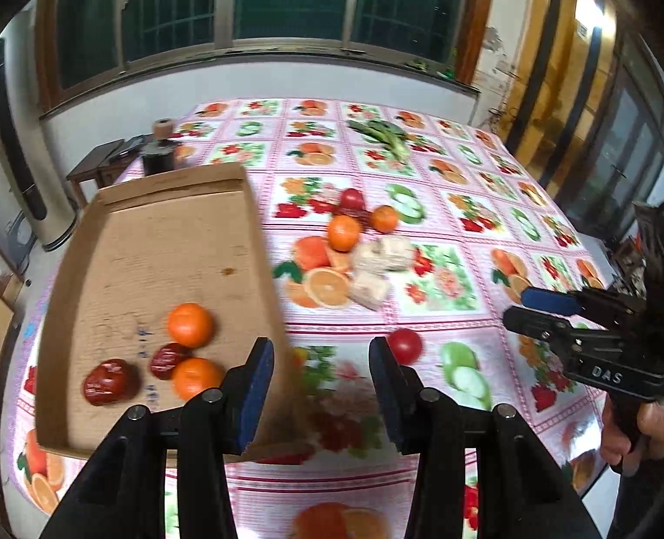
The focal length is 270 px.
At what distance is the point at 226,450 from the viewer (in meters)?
0.061

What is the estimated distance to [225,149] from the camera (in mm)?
400

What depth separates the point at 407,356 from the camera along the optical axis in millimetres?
185

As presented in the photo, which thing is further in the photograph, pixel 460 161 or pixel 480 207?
pixel 460 161

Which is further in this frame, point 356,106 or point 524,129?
point 524,129

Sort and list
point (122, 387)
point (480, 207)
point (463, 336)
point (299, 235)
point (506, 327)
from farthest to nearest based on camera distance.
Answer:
point (480, 207) → point (299, 235) → point (463, 336) → point (506, 327) → point (122, 387)

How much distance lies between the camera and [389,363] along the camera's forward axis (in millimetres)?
97

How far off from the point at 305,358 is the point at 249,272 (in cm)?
9.4

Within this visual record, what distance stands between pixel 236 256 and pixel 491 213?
0.381 metres

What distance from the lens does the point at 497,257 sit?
305mm

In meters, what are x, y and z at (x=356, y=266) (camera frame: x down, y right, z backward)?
(-0.003, 0.021, -0.237)

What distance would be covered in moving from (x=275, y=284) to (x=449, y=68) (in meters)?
1.590

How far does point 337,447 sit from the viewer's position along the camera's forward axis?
153 mm

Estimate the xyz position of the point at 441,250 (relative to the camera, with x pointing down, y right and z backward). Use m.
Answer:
(-0.022, 0.128, -0.295)

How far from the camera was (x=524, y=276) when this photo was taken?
291mm

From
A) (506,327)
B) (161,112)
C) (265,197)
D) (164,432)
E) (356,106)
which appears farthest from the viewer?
(161,112)

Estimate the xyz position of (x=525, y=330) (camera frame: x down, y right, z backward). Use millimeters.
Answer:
(41, 134, -147)

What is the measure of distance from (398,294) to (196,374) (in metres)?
0.185

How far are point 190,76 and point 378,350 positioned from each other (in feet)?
4.962

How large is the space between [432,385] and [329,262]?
14.8cm

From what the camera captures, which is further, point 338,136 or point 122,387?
point 338,136

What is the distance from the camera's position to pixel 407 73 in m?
1.066

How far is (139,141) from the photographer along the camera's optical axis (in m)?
1.012
